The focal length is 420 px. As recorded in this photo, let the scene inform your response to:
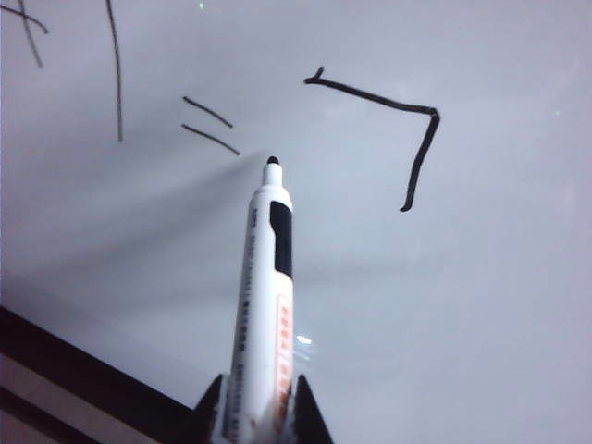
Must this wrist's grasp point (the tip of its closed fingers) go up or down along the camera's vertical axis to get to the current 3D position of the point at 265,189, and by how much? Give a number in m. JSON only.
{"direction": "up", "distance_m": 0.048}

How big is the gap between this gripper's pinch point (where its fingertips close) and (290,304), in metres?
0.026

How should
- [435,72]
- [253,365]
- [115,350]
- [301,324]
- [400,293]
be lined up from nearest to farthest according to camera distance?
1. [253,365]
2. [435,72]
3. [400,293]
4. [301,324]
5. [115,350]

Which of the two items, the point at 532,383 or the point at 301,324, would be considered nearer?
the point at 532,383

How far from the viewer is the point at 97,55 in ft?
0.636

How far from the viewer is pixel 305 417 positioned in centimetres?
8.2

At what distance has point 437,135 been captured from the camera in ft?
0.507

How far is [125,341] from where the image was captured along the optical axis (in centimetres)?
36.1

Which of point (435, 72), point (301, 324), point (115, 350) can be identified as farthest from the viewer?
point (115, 350)

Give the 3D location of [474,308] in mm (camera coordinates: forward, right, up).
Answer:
(195, 80, -41)

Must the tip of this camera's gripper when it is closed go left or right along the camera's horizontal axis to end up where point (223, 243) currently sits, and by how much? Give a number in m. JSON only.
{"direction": "left", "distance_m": 0.035}

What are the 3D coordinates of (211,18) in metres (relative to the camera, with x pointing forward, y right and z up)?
(0.162, -0.034, 0.078)

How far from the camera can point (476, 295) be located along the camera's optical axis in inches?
7.48

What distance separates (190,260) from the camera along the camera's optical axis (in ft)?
0.849

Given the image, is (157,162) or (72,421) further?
(72,421)

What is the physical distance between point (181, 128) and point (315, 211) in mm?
75

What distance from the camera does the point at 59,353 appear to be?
417 mm

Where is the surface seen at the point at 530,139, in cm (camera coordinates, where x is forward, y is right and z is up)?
(14.3, 7.8, 2.8)

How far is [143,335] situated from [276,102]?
9.81 inches

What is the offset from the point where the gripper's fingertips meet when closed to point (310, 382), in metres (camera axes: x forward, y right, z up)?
(0.192, 0.015, -0.073)

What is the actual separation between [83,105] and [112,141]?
2.1 centimetres

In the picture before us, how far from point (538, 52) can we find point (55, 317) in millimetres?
419

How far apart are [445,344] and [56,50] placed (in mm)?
240

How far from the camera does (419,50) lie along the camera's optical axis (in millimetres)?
141

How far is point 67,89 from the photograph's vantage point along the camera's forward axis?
0.213 m

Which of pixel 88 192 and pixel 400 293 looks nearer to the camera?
pixel 400 293

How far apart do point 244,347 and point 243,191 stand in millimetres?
117
